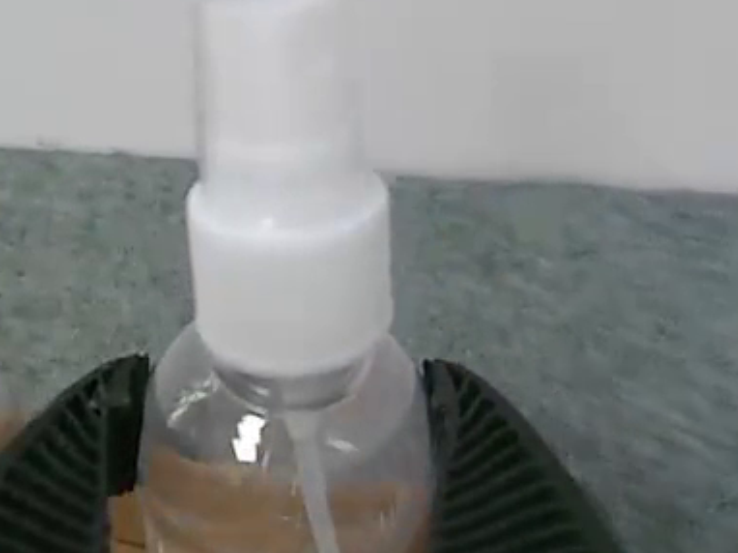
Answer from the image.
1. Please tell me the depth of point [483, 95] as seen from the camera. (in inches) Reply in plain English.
I'd say 17.7 in.
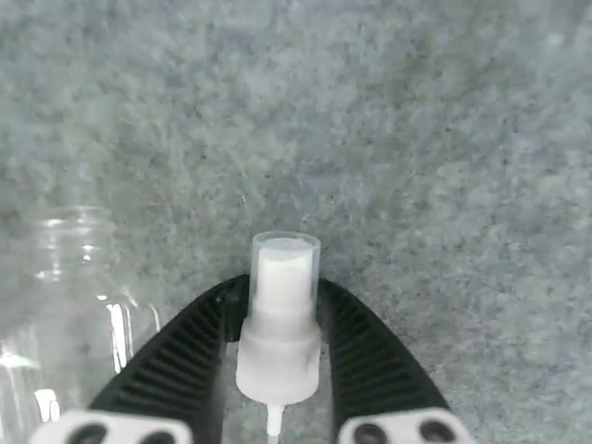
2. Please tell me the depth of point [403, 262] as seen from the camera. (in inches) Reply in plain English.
I'd say 5.0 in.
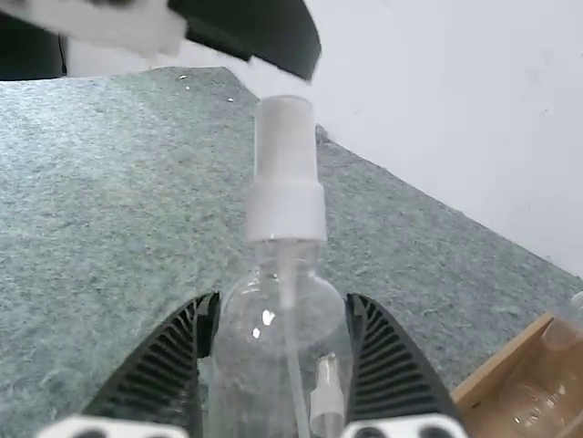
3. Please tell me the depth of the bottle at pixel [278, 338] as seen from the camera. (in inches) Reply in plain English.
I'd say 4.8 in.
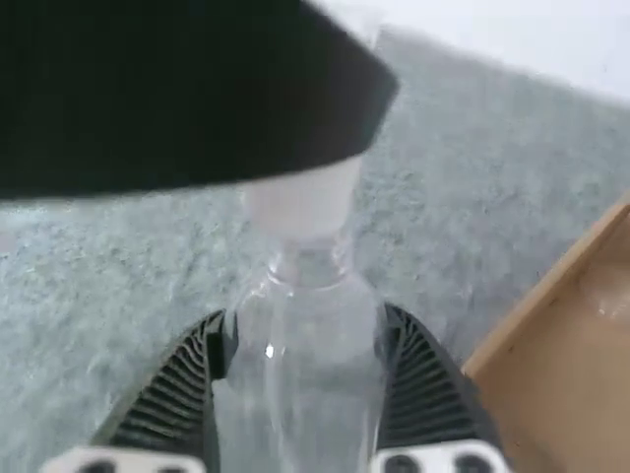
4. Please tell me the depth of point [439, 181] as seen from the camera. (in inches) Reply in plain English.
I'd say 11.4 in.
